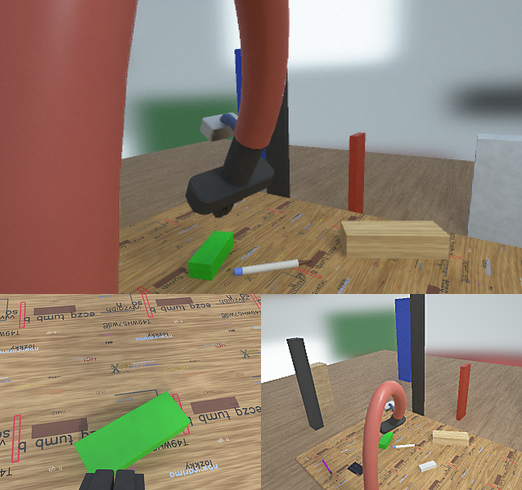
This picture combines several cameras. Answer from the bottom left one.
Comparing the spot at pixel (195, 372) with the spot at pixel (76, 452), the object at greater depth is the spot at pixel (195, 372).
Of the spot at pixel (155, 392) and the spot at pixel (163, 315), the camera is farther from the spot at pixel (163, 315).
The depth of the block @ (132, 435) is 23.2 cm.
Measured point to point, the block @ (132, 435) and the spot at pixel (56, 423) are 9.4 cm apart.
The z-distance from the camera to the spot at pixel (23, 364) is 30.2 cm.
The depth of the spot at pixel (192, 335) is 34.7 cm.
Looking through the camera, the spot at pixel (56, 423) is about 26.6 cm away.
